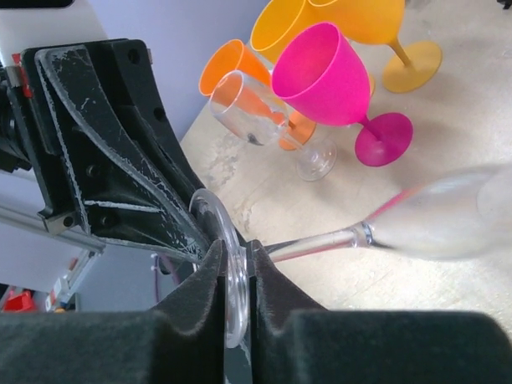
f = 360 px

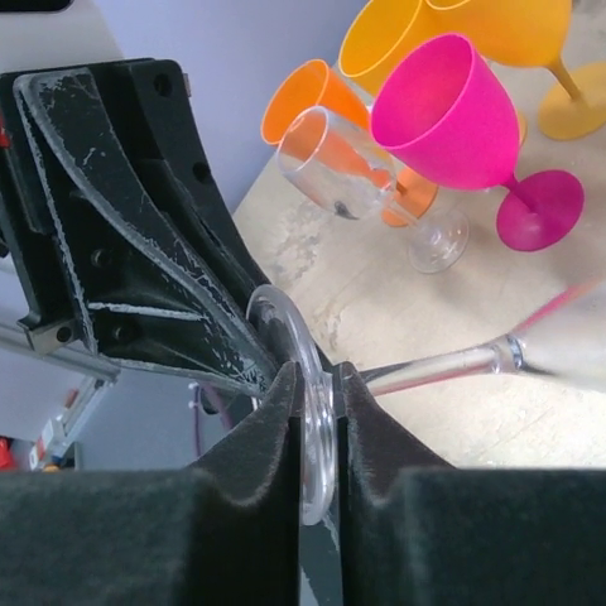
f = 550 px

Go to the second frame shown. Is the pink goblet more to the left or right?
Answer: right
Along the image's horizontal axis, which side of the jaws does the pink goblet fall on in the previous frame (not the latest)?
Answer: right
